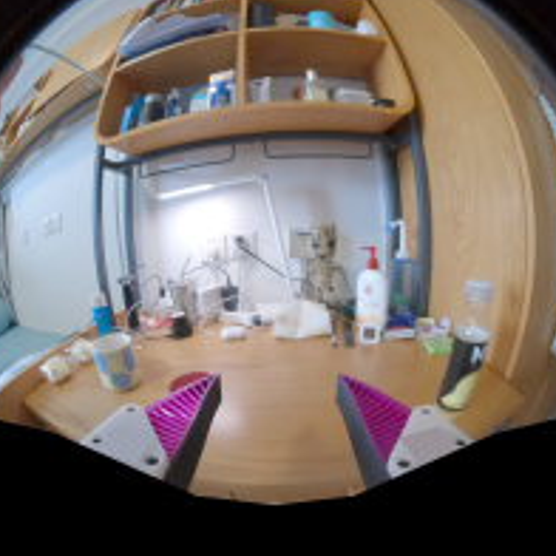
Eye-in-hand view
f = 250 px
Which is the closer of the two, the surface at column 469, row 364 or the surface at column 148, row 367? The surface at column 469, row 364
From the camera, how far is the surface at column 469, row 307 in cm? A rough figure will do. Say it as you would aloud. Twenty-one centimetres
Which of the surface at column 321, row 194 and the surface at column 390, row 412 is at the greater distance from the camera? The surface at column 321, row 194
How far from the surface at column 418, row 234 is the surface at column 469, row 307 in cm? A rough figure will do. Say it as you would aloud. Thirty-seven centimetres
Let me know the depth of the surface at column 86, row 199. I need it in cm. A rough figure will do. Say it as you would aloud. Seventy-four centimetres
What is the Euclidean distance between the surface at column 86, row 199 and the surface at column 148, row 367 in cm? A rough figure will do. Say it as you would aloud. Seventy-eight centimetres
